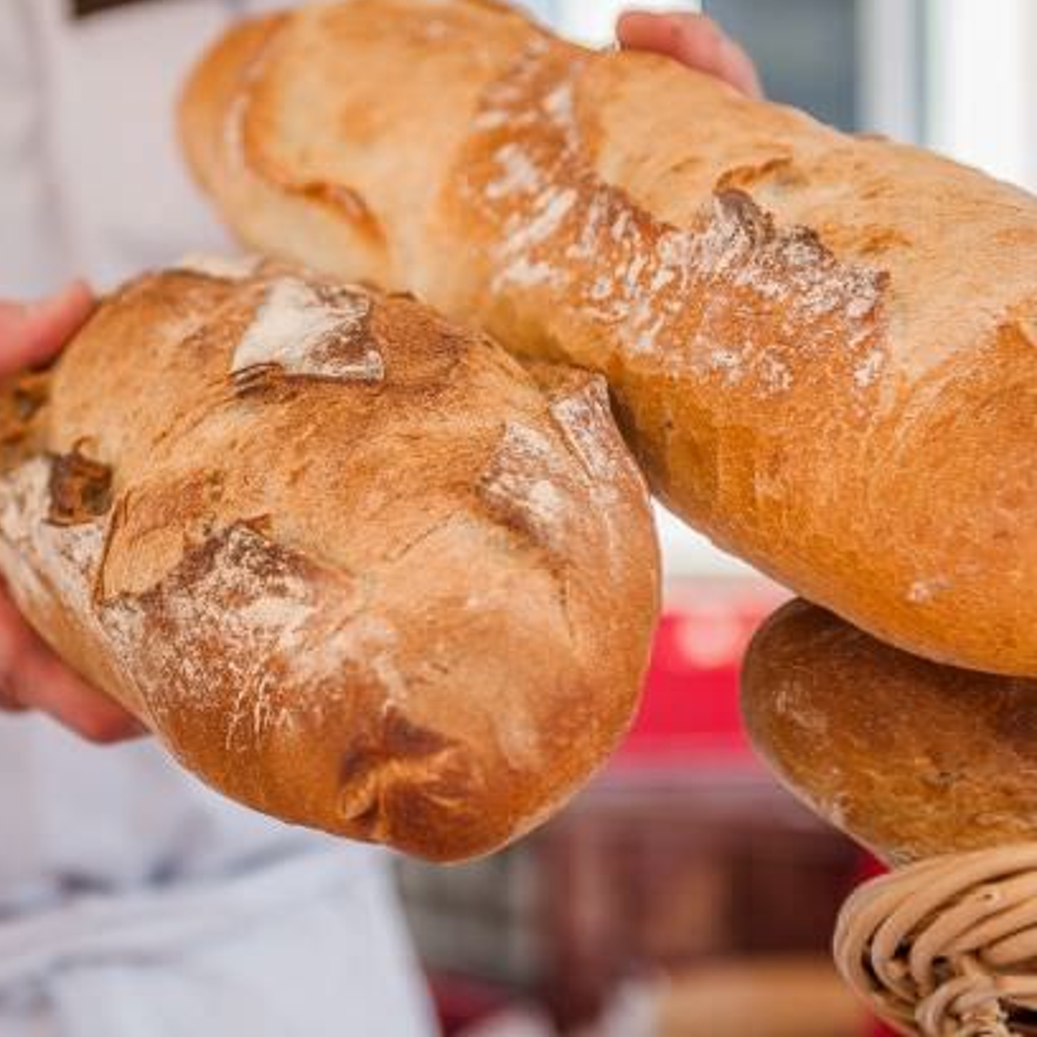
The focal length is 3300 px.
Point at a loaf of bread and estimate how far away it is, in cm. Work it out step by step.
Location: (329, 550)
Opposite edges: (3, 387), (634, 707)
Size in the image = √((634 − 3)² + (707 − 387)²) = 708 px
True size ≈ 20.0 cm
Depth = focal length × true size / size in the image = 3300 × 20.0 / 708 = 93.2 cm
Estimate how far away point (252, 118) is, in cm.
120.6
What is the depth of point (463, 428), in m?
0.94
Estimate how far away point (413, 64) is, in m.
1.17
